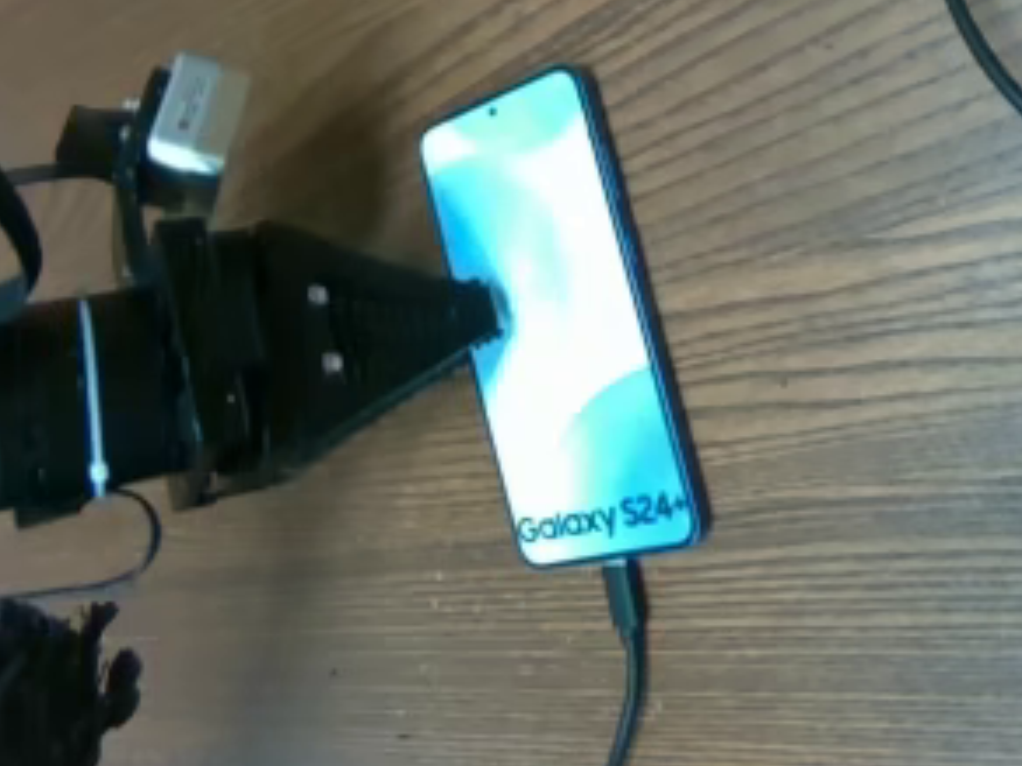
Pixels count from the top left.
The longest visible dimension of the phone is 15.5 centimeters.
